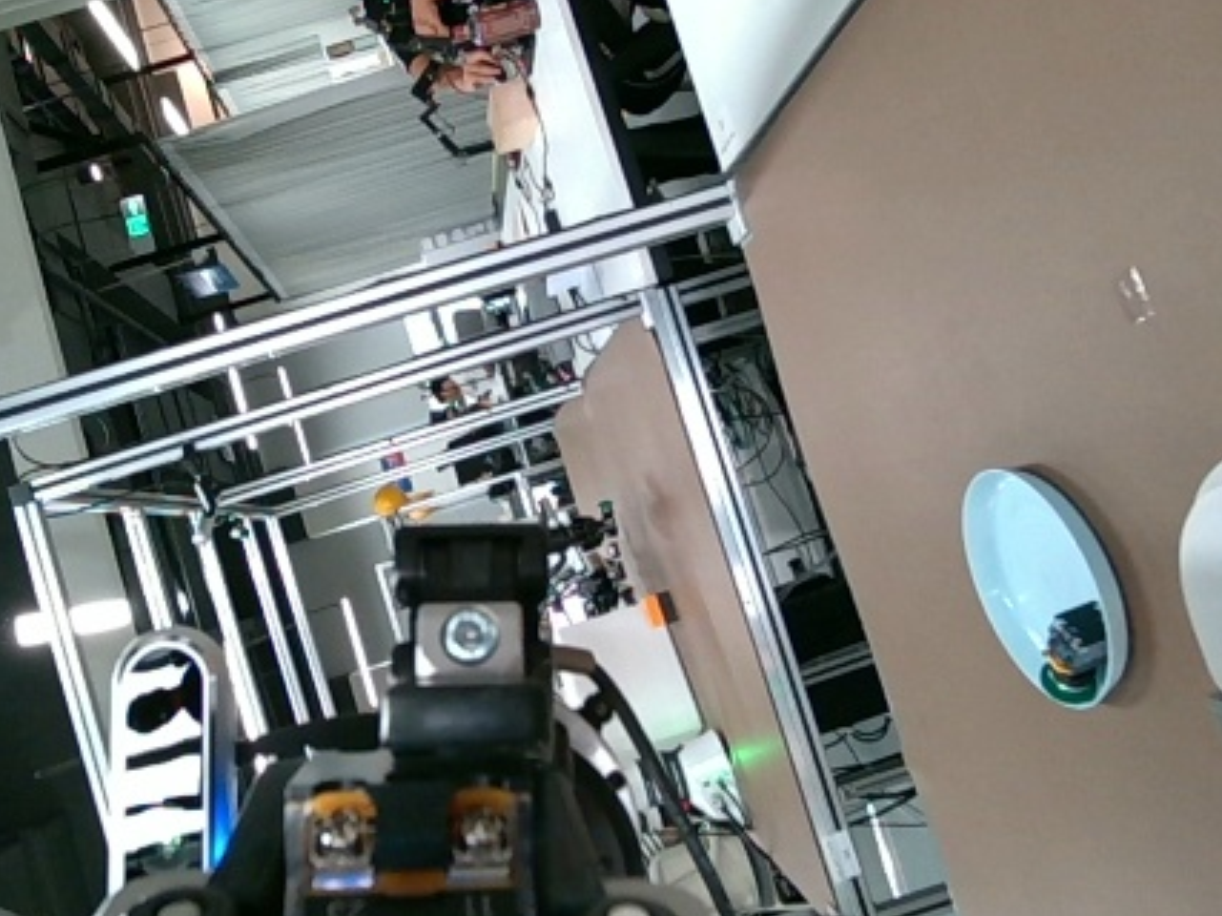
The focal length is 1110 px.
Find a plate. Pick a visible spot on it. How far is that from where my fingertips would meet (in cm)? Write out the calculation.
Where the fingertips would meet: pixel (426, 834), depth: about 16.4 cm
Plate: pixel (1043, 571), depth: about 80.8 cm
Forward = object depth - fingertip depth = 80.8 - 16.4 = 64.4 cm
Right of the fingertips: about 41.0 cm
Down from the fingertips: about 4.3 cm
Distance = sqrt(forward^2 + right^2 + down^2) = sqrt(64.4^2 + 41.0^2 + 4.3^2) = 76.5 cm
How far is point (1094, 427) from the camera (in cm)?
71.1
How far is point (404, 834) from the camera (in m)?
0.129
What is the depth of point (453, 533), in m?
0.174
